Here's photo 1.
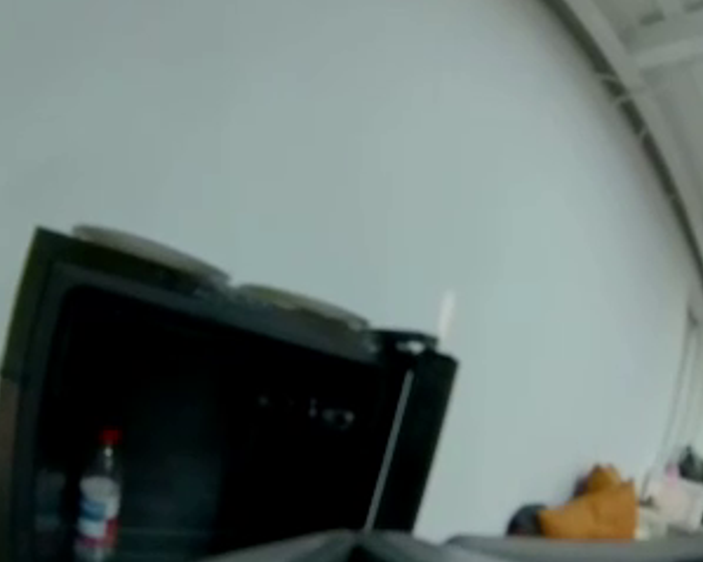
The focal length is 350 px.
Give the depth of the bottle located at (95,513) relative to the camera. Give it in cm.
I'd say 38.6 centimeters.

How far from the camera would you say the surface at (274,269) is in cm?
Around 69.4 centimeters.

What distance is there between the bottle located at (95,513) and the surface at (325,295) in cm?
Estimated: 57.6 centimeters.

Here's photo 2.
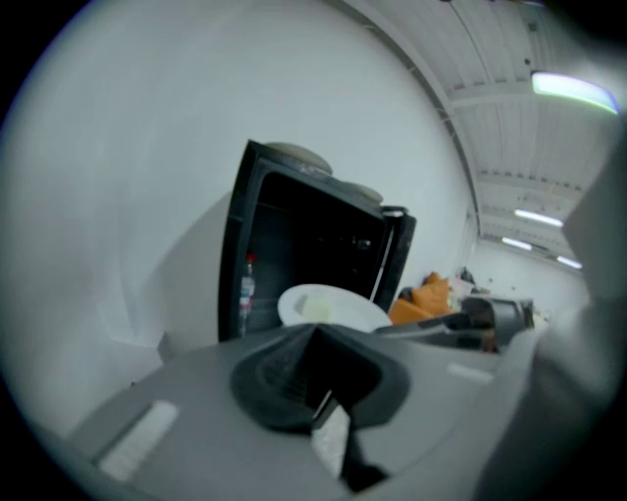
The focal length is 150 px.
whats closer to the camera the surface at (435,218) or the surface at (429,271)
the surface at (435,218)

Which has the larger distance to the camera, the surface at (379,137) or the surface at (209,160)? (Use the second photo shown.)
The surface at (379,137) is the farther one.

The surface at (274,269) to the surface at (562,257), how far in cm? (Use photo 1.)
roughly 108.4 centimeters

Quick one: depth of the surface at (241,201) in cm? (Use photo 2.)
Around 18.2 centimeters.

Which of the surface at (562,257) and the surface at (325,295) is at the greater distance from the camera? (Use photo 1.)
It would be the surface at (562,257).

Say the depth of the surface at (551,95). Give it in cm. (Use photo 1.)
That's 129.8 centimeters.

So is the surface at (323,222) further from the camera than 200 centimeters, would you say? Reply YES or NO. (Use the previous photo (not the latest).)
NO

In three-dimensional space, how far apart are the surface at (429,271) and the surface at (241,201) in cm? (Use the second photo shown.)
Around 200.1 centimeters, point to point.

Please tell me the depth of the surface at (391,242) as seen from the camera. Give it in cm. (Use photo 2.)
Roughly 36.7 centimeters from the viewpoint.

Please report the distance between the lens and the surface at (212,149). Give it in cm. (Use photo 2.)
I'd estimate 39.0 centimeters.

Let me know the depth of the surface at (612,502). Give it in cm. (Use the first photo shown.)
I'd estimate 104.2 centimeters.

